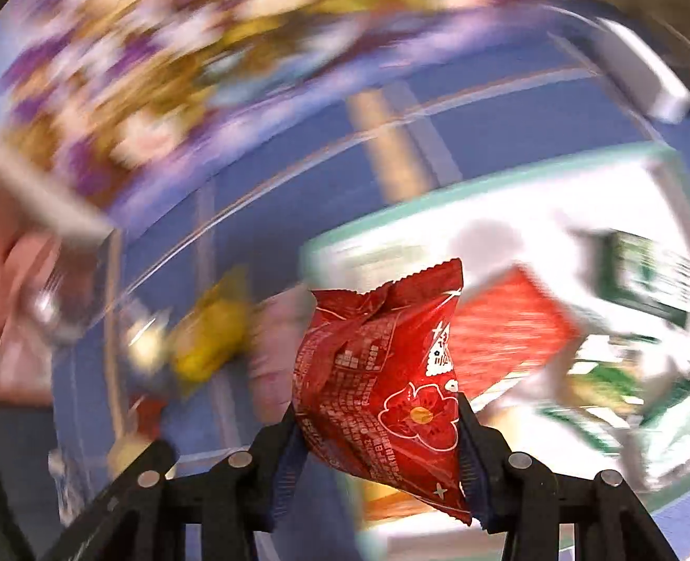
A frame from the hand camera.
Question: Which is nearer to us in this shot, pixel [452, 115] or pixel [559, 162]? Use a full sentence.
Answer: The nearer to the camera, of pixel [452, 115] and pixel [559, 162], is pixel [559, 162].

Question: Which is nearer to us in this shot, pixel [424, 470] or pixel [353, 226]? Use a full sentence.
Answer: The nearer to the camera, of pixel [424, 470] and pixel [353, 226], is pixel [424, 470].

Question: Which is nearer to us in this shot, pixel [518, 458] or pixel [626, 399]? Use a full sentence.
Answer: The nearer to the camera, of pixel [518, 458] and pixel [626, 399], is pixel [518, 458].

